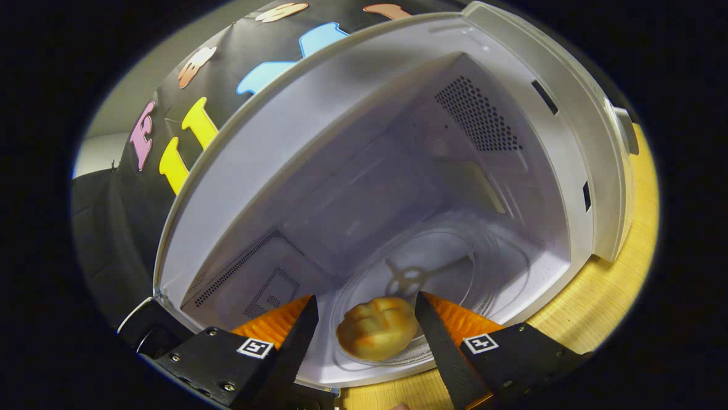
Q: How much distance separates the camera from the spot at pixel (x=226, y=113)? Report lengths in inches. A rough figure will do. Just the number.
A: 13
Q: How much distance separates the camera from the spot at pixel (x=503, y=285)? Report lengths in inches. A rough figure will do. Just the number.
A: 5
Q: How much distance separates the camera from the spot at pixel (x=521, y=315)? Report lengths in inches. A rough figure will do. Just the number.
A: 4
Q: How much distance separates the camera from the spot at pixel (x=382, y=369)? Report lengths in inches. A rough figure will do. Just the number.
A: 5
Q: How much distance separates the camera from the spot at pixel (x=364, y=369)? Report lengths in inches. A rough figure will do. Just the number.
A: 5
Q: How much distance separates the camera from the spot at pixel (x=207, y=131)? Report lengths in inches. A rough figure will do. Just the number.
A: 14
